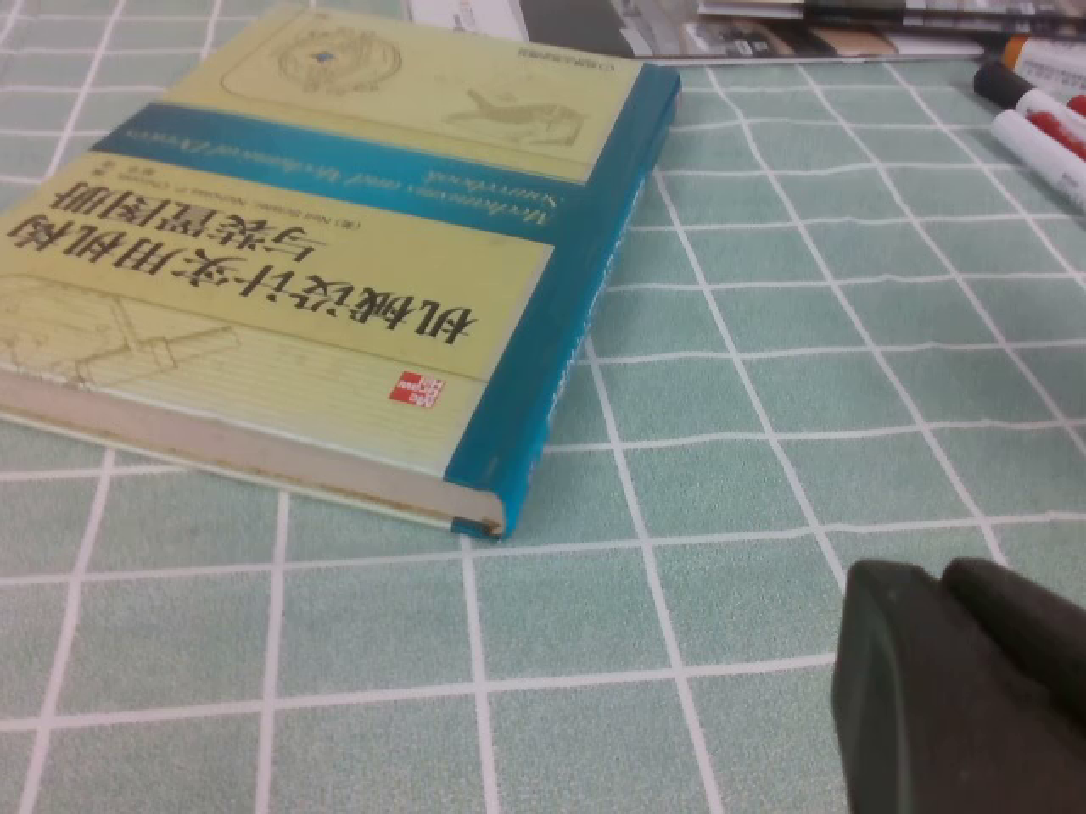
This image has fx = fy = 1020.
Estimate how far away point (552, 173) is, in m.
0.384
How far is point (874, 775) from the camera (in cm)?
10.3
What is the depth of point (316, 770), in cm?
22.8
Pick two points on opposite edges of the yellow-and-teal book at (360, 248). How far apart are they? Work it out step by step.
True size ≈ 19.5 cm
Edges: (58, 173), (591, 306)
Size in pixels = √((591 − 58)² + (306 − 173)²) = 549 px
